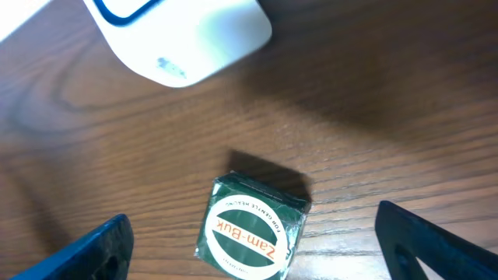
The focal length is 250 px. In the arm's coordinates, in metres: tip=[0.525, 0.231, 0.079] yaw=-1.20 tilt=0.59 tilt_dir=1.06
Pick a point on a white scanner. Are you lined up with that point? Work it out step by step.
White scanner: pixel (177, 39)
Where the gripper would land: (290, 196)
Offset right in the image ≈ -0.054 m
Offset up in the image ≈ 0.092 m
Image right, in the arm's axes = (cos(yaw), sin(yaw)) = (cos(-1.20), sin(-1.20)) = (0.362, -0.932)
Image up, in the arm's axes = (-sin(yaw), cos(yaw)) = (0.932, 0.362)
Move = offset right × image right + offset up × image up = -0.054 × (0.362, -0.932) + 0.092 × (0.932, 0.362) = (0.066, 0.084) m
Goal = tip + move = (0.525, 0.231) + (0.066, 0.084) = (0.591, 0.315) m
Distance to move = √(0.066² + 0.084²) = 0.107 m
Lined up (within 0.02 m)? 0.107 ≥ 0.02, so no
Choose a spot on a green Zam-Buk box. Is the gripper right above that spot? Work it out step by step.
Green Zam-Buk box: pixel (254, 217)
Where the gripper would land: (290, 196)
Offset right in the image ≈ -0.020 m
Offset up in the image ≈ -0.013 m
Image right, in the arm's axes = (cos(yaw), sin(yaw)) = (cos(-1.20), sin(-1.20)) = (0.362, -0.932)
Image up, in the arm's axes = (-sin(yaw), cos(yaw)) = (0.932, 0.362)
Move = offset right × image right + offset up × image up = -0.020 × (0.362, -0.932) + (-0.013) × (0.932, 0.362) = (-0.019, 0.014) m
Goal = tip + move = (0.525, 0.231) + (-0.019, 0.014) = (0.506, 0.245) m
Distance to move = √((-0.019)² + 0.014²) = 0.024 m
Lined up (within 0.02 m)? 0.024 ≥ 0.02, so no
